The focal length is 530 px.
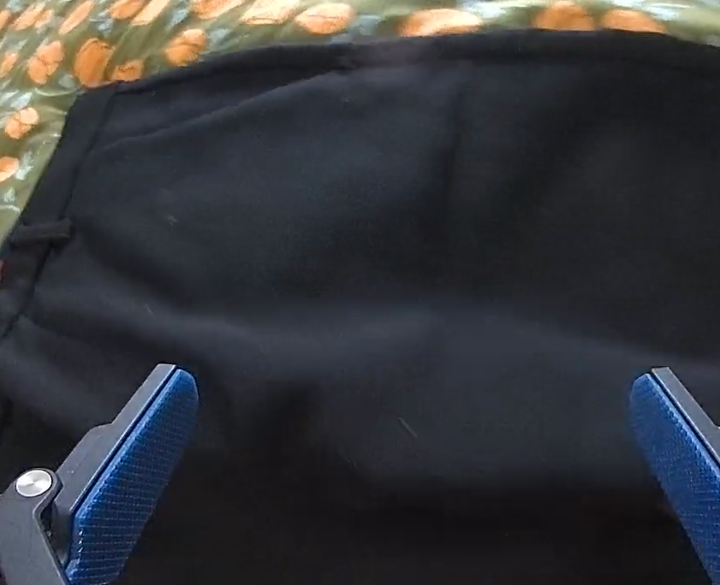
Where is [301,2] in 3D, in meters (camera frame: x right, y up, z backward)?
(-0.033, 0.149, -0.244)

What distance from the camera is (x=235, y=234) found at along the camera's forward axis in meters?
0.17

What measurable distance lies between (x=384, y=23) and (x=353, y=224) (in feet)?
0.38

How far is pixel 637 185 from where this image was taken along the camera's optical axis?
14.1cm

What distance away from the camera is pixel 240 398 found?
5.74 inches

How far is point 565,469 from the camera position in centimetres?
11.5

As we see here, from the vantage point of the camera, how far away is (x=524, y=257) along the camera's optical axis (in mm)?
144

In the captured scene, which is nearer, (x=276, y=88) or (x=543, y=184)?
(x=543, y=184)

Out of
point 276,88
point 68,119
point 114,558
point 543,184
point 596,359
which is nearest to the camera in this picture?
point 114,558

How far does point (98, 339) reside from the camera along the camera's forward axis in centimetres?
17.0

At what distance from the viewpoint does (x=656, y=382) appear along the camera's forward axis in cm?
9.6

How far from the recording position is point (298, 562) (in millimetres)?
131

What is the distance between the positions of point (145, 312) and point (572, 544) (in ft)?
0.48

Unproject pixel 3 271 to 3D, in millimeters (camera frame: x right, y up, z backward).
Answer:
(-170, 4, -210)

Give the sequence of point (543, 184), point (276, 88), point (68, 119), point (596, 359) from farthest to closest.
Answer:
point (68, 119), point (276, 88), point (543, 184), point (596, 359)

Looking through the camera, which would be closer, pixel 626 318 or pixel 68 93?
pixel 626 318

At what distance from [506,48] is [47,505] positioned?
0.615 feet

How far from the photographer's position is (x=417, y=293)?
0.15m

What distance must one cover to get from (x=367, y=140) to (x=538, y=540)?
13.4 cm

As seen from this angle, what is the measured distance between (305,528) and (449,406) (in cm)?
5.3

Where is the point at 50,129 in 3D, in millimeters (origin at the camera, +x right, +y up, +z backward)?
(-193, 92, -272)

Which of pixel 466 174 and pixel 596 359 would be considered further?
pixel 466 174

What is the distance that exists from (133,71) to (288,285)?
19.9 centimetres
